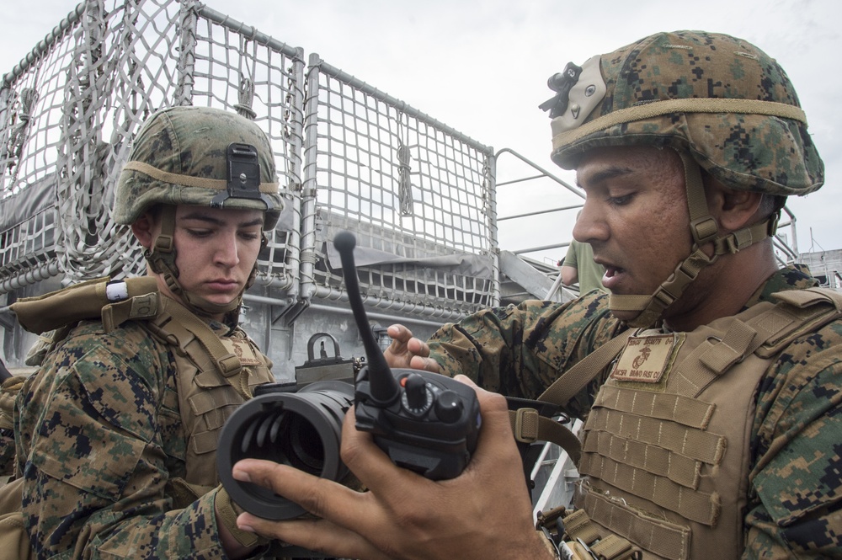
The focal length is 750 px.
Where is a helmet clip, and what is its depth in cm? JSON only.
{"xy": [241, 175], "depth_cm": 100.4}
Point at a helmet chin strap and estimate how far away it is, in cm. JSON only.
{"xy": [697, 256], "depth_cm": 79.6}
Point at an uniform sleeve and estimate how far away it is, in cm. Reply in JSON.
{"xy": [523, 343], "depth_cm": 103.2}
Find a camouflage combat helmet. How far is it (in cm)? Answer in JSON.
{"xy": [692, 122], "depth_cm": 79.8}
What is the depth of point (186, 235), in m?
0.99
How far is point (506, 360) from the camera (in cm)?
104.6
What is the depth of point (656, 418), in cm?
78.1
